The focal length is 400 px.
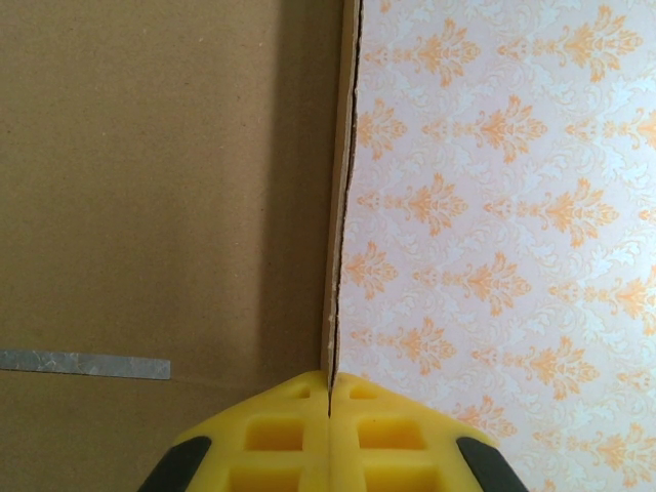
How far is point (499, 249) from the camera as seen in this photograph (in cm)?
37.6

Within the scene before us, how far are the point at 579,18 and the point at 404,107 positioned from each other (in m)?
0.160

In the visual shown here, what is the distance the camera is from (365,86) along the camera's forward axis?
0.400m

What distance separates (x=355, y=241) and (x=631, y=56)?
0.285 metres

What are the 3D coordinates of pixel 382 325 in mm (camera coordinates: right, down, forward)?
(53, 87, 419)

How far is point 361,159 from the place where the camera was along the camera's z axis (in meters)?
0.409

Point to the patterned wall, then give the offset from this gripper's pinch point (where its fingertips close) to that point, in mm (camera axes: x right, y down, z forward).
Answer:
[492, 205], offset (150, -70, 281)

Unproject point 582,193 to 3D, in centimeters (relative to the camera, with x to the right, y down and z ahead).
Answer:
(22.0, -4.3, 34.9)

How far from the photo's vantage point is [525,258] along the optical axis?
0.369 metres

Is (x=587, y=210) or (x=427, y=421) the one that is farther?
(x=587, y=210)

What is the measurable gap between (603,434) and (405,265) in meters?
0.234

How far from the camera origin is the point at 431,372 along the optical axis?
16.06 inches

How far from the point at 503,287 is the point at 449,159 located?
0.433 feet

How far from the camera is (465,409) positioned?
0.400m

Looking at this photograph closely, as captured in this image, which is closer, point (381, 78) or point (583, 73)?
point (583, 73)

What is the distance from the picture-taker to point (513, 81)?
358 mm

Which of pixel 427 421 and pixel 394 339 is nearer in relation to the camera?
pixel 427 421

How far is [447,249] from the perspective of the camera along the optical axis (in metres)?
0.391
